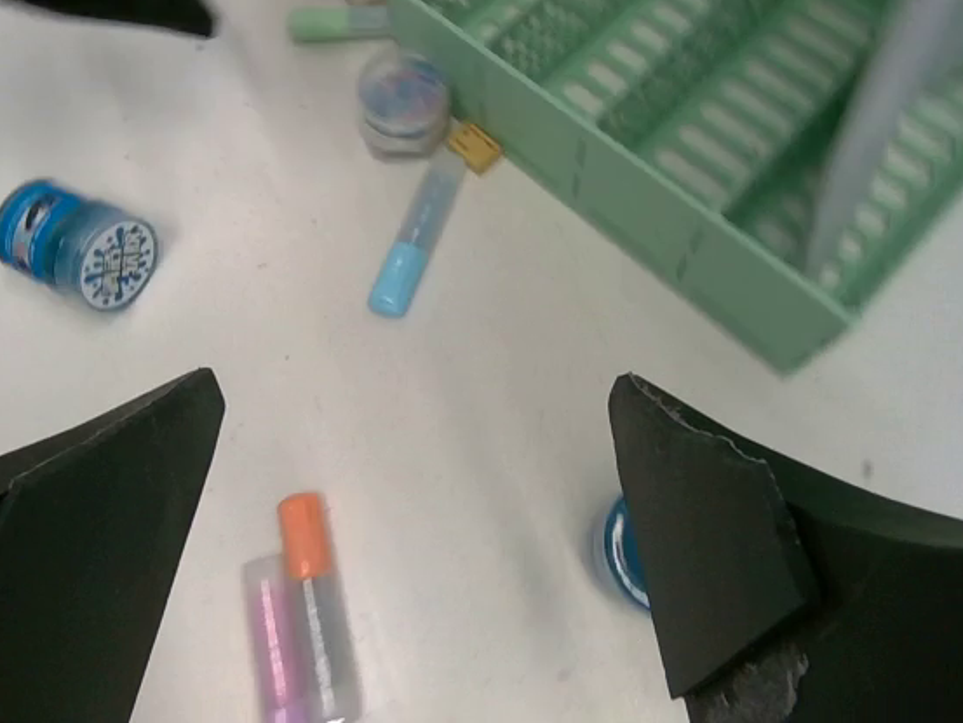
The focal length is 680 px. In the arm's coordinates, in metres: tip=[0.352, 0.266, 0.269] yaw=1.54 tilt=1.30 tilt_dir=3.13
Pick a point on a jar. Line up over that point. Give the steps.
Jar: pixel (620, 549)
Spot straight below the gripper: (459, 527)
Gap right in the picture: about 0.079 m
Gap up in the picture: about -0.015 m
Picture right, in the arm's axes = (cos(yaw), sin(yaw)) = (cos(1.54), sin(1.54)) = (0.031, 1.000)
Picture up, in the arm's axes = (-sin(yaw), cos(yaw)) = (-1.000, 0.031)
Move = gap right * picture right + gap up * picture up = 0.079 * (0.031, 1.000) + (-0.015) * (-1.000, 0.031) = (0.017, 0.079) m
Goal = tip + move = (0.352, 0.266) + (0.017, 0.079) = (0.369, 0.345) m
Distance to move = sqrt(0.017^2 + 0.079^2) = 0.081 m
Lined up already (within 0.02 m)? 0.081 >= 0.02, so no
